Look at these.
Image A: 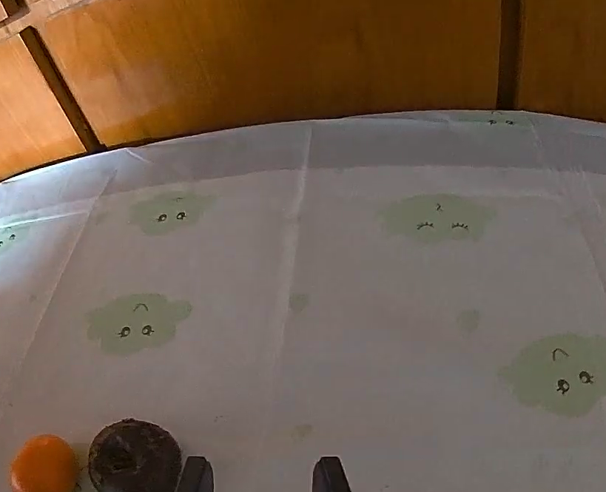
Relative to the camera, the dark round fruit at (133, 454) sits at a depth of 17 centimetres.
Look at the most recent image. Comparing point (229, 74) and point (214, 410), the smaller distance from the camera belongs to point (214, 410).
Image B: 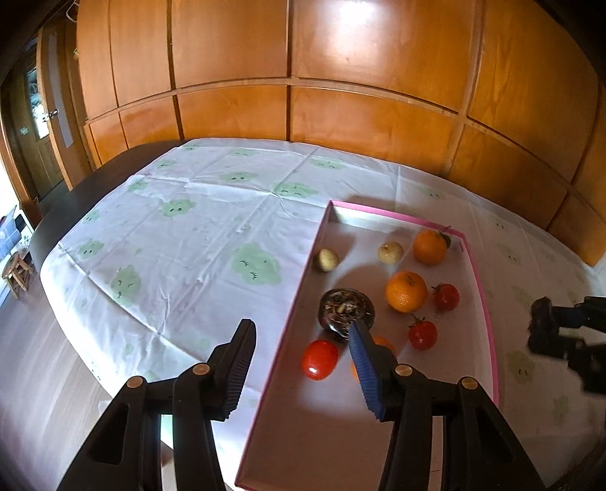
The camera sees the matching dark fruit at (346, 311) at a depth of 18 centimetres.
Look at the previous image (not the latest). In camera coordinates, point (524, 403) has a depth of 19 centimetres.
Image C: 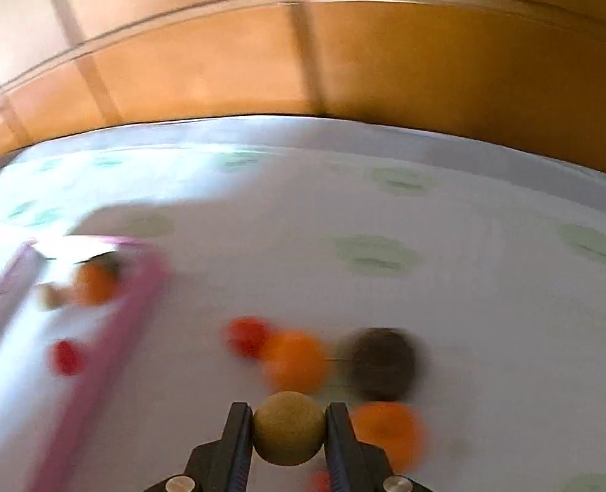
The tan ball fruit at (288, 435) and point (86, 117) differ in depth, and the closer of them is the tan ball fruit at (288, 435).
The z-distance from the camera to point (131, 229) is 34 centimetres.
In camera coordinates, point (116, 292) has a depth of 27 centimetres.
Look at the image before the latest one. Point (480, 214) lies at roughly 36 centimetres from the camera.
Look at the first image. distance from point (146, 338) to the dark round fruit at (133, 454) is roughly 8 centimetres
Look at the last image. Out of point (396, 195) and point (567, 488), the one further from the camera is point (396, 195).
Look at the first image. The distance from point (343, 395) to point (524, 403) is 9 centimetres.
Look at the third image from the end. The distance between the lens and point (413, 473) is 17 centimetres.
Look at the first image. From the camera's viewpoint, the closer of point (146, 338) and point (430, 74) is point (146, 338).
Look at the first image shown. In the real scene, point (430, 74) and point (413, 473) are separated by 30 centimetres, point to point.
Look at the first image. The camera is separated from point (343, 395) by 21 centimetres.
